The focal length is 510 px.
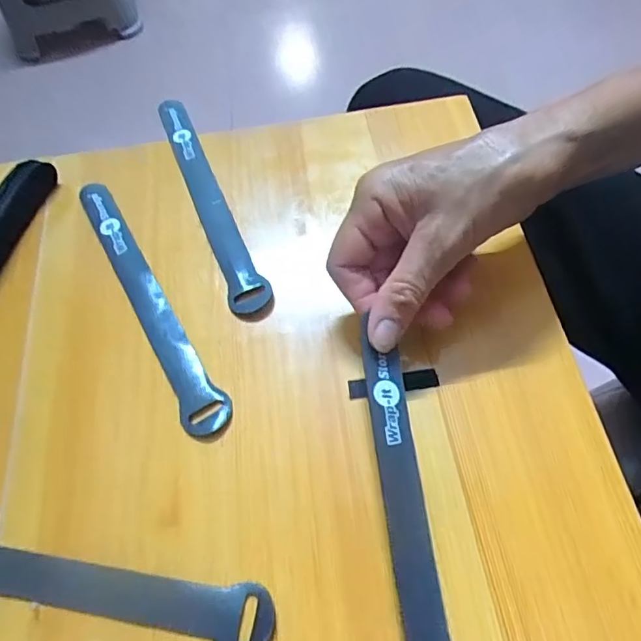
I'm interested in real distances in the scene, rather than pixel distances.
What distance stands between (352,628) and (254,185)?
1.021ft

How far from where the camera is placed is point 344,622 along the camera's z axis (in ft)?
0.73

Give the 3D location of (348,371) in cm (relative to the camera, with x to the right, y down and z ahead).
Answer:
(1.5, 2.8, 27.8)

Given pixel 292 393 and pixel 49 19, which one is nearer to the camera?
pixel 292 393

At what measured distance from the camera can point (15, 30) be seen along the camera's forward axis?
4.350 feet

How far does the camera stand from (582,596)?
0.23 metres

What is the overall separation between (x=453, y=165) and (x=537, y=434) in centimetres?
14.1

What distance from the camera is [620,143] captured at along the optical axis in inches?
10.13

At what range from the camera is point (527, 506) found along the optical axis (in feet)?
0.81

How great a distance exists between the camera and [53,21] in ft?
4.09

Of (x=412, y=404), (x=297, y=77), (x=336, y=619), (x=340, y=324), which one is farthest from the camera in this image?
(x=297, y=77)

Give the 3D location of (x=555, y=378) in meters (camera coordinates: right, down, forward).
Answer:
(0.123, 0.030, 0.267)

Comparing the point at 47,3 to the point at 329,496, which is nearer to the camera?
the point at 329,496

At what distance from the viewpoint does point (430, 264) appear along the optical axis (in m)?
0.24

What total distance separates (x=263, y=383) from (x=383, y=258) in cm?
9.3

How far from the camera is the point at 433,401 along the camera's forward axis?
0.874 ft

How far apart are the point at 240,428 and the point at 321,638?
10.1 centimetres

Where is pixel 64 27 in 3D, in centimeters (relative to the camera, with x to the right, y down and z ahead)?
(-62.9, -71.9, 125.7)

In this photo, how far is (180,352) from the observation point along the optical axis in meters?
0.29

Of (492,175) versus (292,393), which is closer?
(492,175)

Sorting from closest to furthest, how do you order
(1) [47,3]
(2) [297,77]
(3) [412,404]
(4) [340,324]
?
1. (3) [412,404]
2. (4) [340,324]
3. (1) [47,3]
4. (2) [297,77]

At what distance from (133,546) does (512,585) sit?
174mm

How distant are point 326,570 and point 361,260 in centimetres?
14.6
